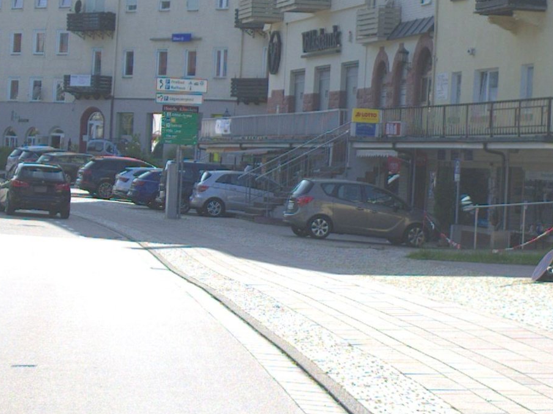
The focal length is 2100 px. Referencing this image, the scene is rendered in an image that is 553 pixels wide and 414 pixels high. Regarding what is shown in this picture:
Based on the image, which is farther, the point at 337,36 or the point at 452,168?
the point at 337,36

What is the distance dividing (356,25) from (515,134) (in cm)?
2596

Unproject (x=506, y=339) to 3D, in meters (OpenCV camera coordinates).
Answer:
(2.22, 1.27, 20.30)

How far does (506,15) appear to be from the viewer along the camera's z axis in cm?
5794

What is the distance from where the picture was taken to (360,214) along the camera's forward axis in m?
54.5

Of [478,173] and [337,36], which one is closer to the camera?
[478,173]

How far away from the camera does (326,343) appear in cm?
1943

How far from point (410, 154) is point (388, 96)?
1218 centimetres

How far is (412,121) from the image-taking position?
2374 inches

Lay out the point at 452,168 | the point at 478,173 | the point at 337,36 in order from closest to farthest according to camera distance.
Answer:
the point at 478,173, the point at 452,168, the point at 337,36

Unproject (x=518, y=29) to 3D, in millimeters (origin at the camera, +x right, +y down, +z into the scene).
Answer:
(6846, -5016, 59433)

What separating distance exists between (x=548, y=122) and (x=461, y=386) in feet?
114

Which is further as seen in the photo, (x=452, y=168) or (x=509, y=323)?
(x=452, y=168)

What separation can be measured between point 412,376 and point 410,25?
54647 mm

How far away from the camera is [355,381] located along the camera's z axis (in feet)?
51.5

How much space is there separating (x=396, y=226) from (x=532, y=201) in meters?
5.31

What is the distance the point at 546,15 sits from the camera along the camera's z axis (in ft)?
184

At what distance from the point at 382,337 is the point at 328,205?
112ft

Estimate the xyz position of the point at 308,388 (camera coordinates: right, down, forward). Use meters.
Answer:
(0.23, 1.31, 15.25)

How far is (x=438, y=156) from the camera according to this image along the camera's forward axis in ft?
206

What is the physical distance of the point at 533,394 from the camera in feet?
49.9

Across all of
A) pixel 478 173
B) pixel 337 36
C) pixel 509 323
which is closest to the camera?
pixel 509 323

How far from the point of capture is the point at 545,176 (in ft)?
187
